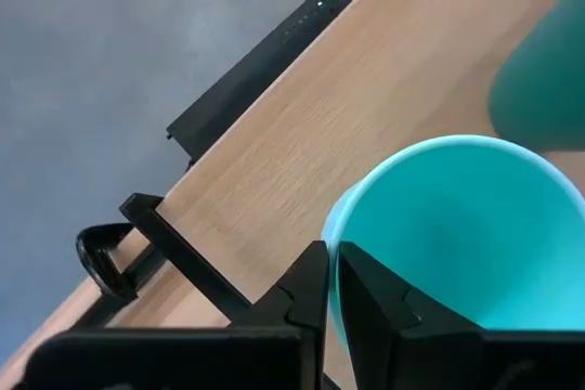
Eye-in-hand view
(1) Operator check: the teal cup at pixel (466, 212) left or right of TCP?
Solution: right
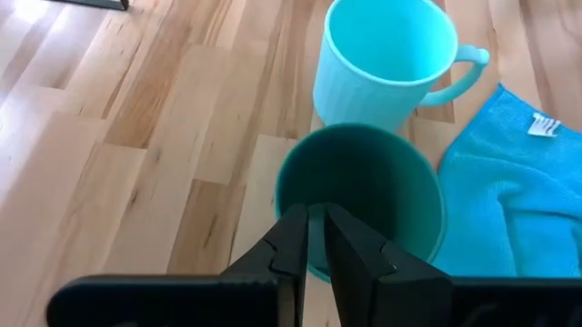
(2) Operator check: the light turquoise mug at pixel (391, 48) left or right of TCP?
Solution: right
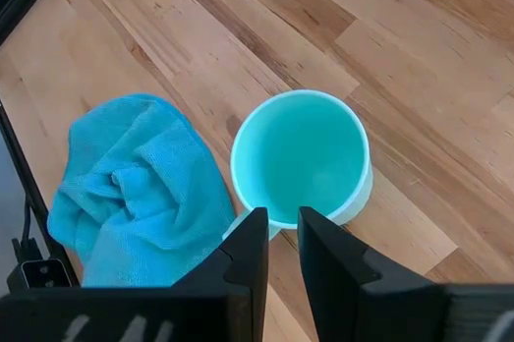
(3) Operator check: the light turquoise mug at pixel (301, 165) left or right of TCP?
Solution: right
